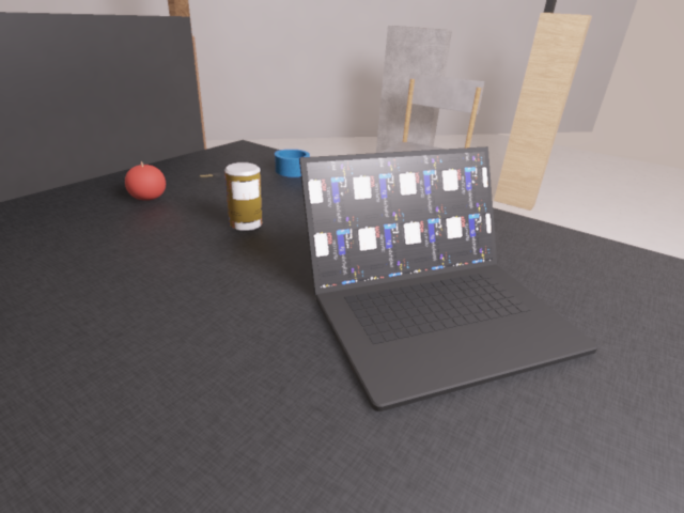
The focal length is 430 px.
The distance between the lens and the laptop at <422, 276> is 0.722 m.
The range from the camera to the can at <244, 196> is 0.815 m.
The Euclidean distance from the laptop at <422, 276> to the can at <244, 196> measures 0.368 m.
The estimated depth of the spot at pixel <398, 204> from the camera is 0.699 m.
